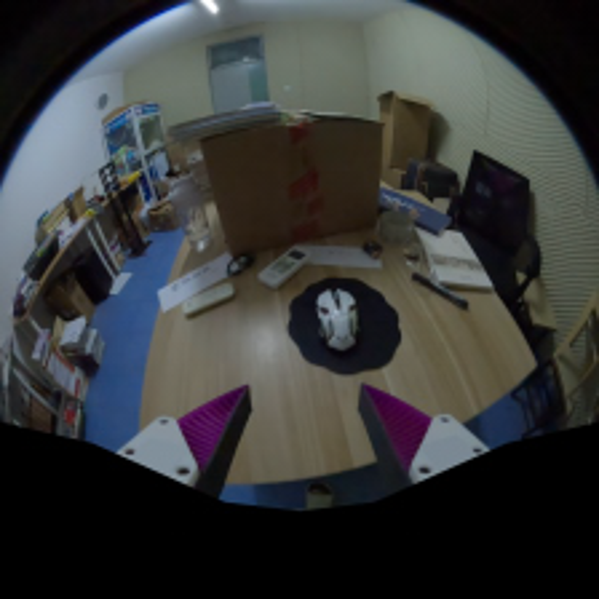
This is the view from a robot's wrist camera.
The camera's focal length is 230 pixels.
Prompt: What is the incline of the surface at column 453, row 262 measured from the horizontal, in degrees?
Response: 1°

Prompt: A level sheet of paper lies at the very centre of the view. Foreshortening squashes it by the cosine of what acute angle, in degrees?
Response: 43°

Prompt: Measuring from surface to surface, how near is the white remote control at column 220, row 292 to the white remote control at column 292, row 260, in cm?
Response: 6.2 cm

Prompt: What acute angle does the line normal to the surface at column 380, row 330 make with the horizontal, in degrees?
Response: 89°

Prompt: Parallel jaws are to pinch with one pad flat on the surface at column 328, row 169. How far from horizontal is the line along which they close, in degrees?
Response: 1°

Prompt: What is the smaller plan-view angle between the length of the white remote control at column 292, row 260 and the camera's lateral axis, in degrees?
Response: 52°

